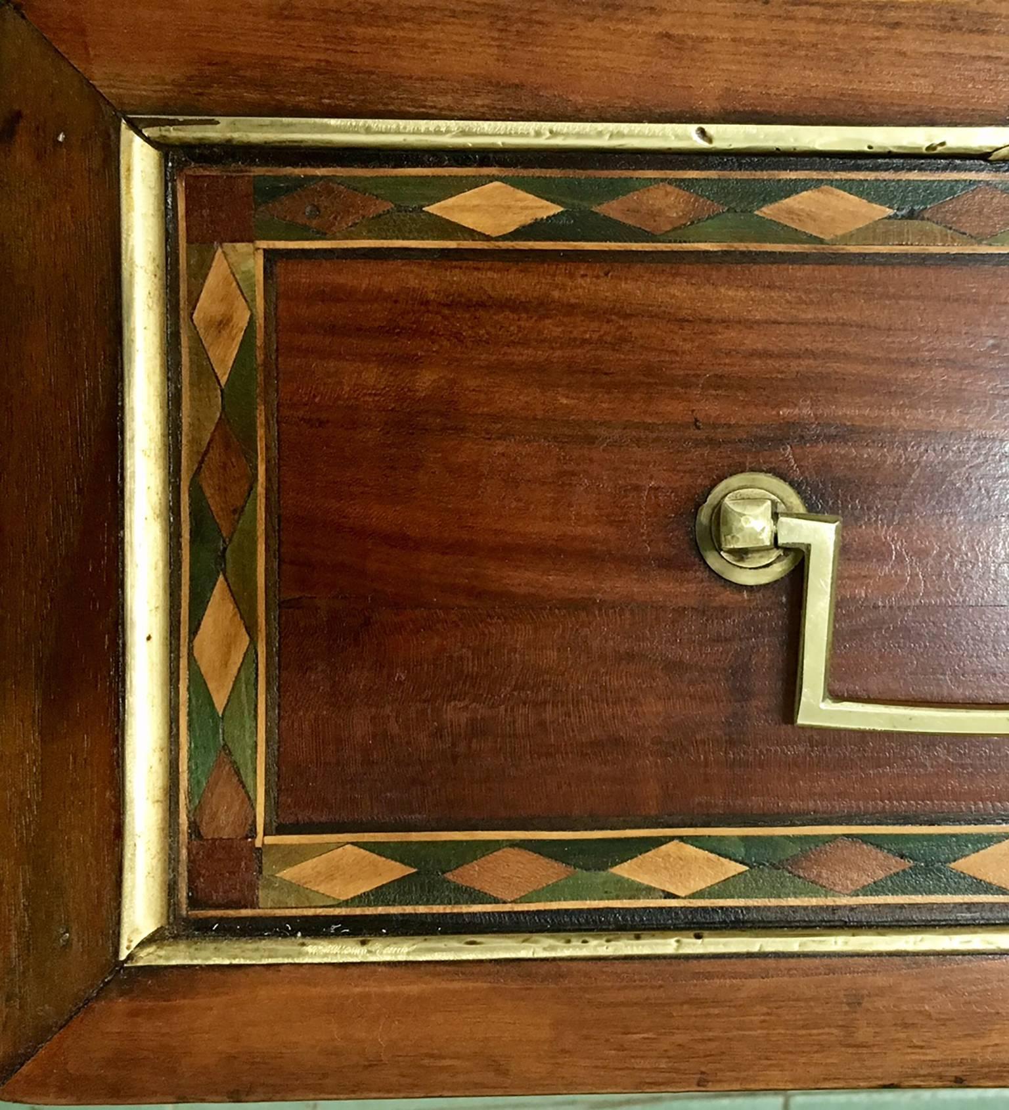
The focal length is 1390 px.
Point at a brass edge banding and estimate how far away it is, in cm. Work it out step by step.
Position in the image: (146, 549)
Opposite edges: (140, 137), (146, 929)
Size in pixels = √((146 - 140)² + (929 - 137)²) = 792 px
True size ≈ 17.4 cm
Distance from the camera = focal length · true size / size in pixels = 1390 · 17.4 / 792 = 30.5 cm
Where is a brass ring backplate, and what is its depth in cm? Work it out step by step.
Position in the image: (762, 552)
Opposite edges: (740, 585), (754, 472)
Size in pixels = √((754 - 740)² + (585 - 472)²) = 114 px
True size ≈ 2.5 cm
Distance from the camera = focal length · true size / size in pixels = 1390 · 2.5 / 114 = 30.5 cm
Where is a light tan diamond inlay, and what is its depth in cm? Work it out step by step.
Position in the image: (494, 209)
Opposite edges: (424, 209), (561, 209)
Size in pixels = 561 - 424 = 137 px
True size ≈ 3.0 cm
Distance from the camera = focal length · true size / size in pixels = 1390 · 3.0 / 137 = 30.4 cm
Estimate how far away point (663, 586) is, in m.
0.311
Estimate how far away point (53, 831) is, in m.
0.302
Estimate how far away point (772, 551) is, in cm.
30.6
